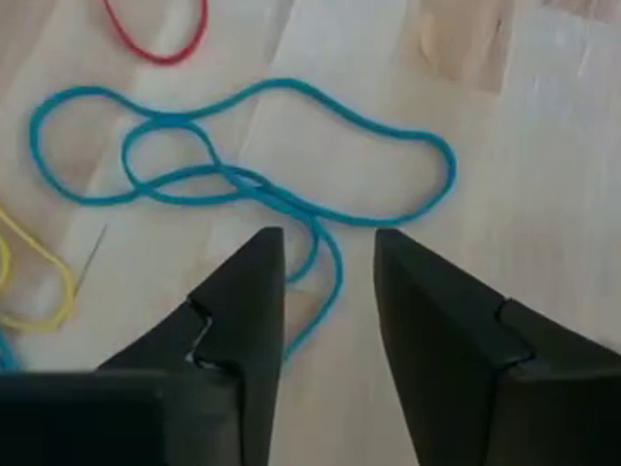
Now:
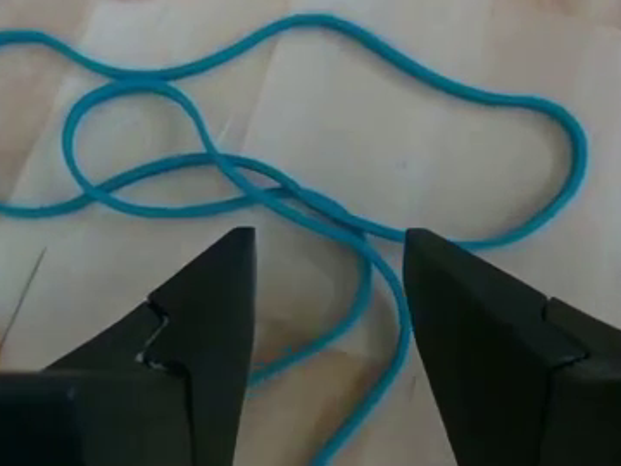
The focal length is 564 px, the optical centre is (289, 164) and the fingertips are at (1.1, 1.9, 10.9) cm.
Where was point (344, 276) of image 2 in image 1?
[301, 242]
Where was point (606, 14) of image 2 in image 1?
[472, 80]
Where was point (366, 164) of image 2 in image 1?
[317, 172]
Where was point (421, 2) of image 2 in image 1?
[354, 72]
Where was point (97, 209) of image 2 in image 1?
[143, 200]
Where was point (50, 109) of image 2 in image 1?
[111, 137]
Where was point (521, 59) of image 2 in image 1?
[417, 108]
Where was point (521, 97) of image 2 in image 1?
[417, 132]
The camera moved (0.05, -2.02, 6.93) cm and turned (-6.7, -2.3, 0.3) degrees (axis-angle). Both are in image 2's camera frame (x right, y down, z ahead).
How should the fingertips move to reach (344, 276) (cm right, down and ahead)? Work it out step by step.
Same point in image 1: (301, 242)
Lens distortion: small
Without the rotation = (301, 242) rotated by (6.7, 2.3, -0.3) degrees = (324, 176)
Disparity in y = 176 - 276 = -100 px
Pixels from centre = 176 - 164 = 12 px
Depth = (focal length * move down - pixels from centre * move ahead) / disparity = (564 * (-2.02) - 12 * 6.93) / (-100) = (-1139.28 - 83.16) / (-100) = -1222.44 / (-100) = 12.2 cm
Right of the camera = (x - centre x) * depth / focal length = (344 - 289) * 12.2 / 564 = 1.2 cm
Down from the camera = (y - centre y) * depth / focal length = (276 - 164) * 12.2 / 564 = 2.4 cm
Offset = (right, down, depth) - fingertips = (1.2, 2.4, 12.2) - (1.1, 1.9, 10.9) = (0.1, 0.5, 1.3) cm
If I closed now, would that point be between the fingertips? maybe
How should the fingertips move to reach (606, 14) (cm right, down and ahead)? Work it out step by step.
Same point in image 1: (472, 80)
Lens distortion: small
Without the rotation = (472, 80) rotated by (6.7, 2.3, -0.3) degrees = (502, 8)
Disparity in x = 502 - 606 = -104 px
Pixels from centre = 502 - 289 = 213 px
Depth = (focal length * move right - pixels from centre * move ahead) / disparity = (564 * 0.05 - 213 * 6.93) / (-104) = (28.2 - 1476.09) / (-104) = -1447.89 / (-104) = 13.9 cm
Right of the camera = (x - centre x) * depth / focal length = (606 - 289) * 13.9 / 564 = 7.8 cm
Down from the camera = (y - centre y) * depth / focal length = (14 - 164) * 13.9 / 564 = -3.7 cm
Offset = (right, down, depth) - fingertips = (7.8, -3.7, 13.9) - (1.1, 1.9, 10.9) = (6.7, -5.6, 3.0) cm
If I closed now, would that point be between the fingertips? no
